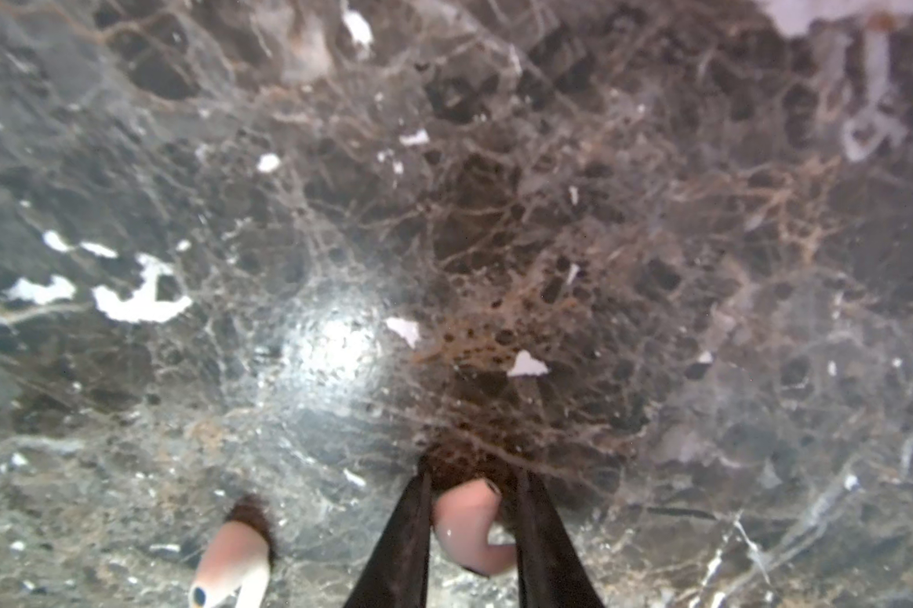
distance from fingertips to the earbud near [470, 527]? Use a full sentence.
The earbud near [470, 527] lies roughly 0.6 cm from the fingertips.
